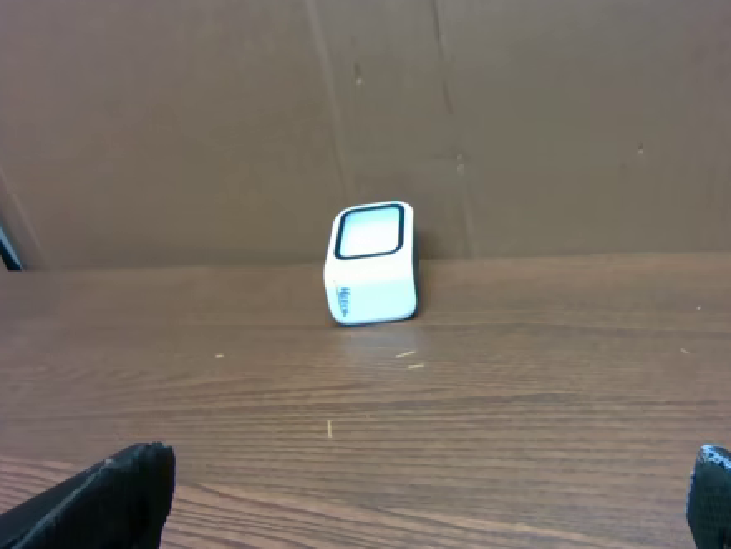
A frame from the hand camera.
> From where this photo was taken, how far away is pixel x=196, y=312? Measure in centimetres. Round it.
That's 67 centimetres.
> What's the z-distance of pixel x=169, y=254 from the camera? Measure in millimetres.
The depth is 871 millimetres.
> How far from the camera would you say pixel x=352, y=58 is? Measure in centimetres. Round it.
Depth: 61 centimetres.
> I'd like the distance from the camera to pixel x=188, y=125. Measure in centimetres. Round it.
75 centimetres from the camera.
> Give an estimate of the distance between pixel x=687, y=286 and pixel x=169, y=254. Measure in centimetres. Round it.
~72 centimetres
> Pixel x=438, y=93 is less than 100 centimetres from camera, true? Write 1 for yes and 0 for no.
1
